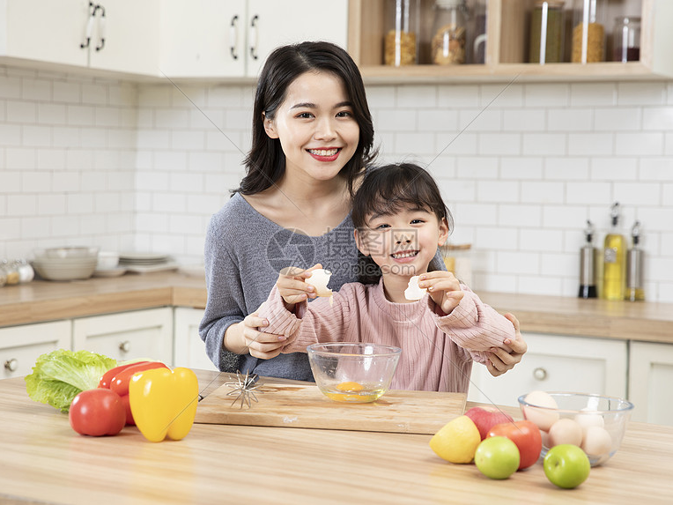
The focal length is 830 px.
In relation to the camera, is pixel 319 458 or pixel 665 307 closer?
pixel 319 458

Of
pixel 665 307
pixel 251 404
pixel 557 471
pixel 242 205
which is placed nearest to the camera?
pixel 557 471

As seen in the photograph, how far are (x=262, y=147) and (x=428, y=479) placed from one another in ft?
3.52

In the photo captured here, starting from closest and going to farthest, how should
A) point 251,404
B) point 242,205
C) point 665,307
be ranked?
1. point 251,404
2. point 242,205
3. point 665,307

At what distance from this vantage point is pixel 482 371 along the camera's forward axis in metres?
3.06

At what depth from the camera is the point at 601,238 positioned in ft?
11.1

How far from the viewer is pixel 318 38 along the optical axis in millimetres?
3399

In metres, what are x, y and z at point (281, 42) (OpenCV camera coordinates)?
(-0.23, -0.87, 3.45)

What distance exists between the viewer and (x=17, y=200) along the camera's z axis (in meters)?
3.56

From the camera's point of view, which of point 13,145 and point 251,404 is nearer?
point 251,404

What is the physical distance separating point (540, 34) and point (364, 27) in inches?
27.3

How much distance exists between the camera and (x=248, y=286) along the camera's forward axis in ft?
6.69

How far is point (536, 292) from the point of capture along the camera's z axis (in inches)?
138

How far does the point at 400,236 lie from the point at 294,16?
1933 mm

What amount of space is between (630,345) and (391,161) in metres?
1.34

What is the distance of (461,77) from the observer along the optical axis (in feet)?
10.6

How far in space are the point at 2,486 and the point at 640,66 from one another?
2.58m

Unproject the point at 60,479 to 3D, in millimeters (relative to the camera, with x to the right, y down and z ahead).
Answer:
(-388, 318, 1168)

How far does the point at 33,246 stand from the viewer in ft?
12.0

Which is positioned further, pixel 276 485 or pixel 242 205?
pixel 242 205

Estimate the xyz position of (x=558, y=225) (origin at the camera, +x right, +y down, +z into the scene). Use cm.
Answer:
(93, -11, 345)

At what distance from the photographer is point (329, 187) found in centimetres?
205

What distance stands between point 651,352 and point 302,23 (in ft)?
6.14
